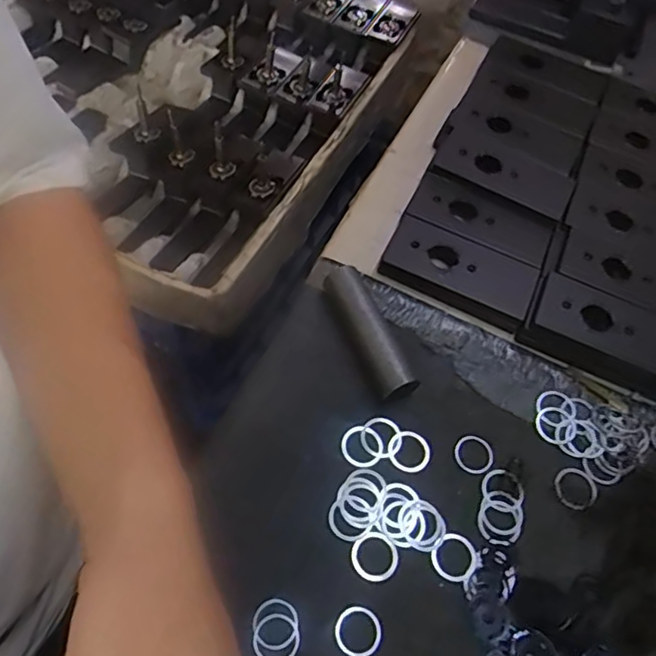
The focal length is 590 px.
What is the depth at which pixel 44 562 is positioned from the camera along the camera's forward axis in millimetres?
377

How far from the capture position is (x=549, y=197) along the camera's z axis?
448 mm

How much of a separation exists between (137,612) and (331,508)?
0.494 feet

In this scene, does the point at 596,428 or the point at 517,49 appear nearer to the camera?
the point at 596,428

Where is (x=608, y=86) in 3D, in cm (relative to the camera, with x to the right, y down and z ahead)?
(25.3, -21.8, 53.5)

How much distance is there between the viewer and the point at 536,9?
61.7 cm

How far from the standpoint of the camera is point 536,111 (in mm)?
496

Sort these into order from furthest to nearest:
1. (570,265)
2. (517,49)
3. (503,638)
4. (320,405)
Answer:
(517,49) > (570,265) > (320,405) > (503,638)

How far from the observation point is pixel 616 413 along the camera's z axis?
38.9cm

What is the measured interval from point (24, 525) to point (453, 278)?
306 millimetres

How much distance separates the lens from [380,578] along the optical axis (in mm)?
322

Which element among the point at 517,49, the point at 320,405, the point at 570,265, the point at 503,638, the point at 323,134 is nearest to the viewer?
the point at 503,638

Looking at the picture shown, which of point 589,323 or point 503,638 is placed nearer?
point 503,638

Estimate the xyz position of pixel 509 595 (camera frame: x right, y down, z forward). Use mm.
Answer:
(99, 146, 323)

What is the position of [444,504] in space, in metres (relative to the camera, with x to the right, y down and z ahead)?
(0.068, 0.103, 0.345)

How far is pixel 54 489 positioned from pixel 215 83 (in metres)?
0.577

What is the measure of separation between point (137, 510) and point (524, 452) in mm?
237

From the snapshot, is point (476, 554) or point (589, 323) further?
point (589, 323)

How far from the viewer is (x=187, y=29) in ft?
2.645

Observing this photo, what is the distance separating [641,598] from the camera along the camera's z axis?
12.80 inches

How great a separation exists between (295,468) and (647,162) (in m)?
0.374

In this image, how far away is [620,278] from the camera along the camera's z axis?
1.359 ft

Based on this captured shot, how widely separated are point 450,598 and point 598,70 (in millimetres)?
506
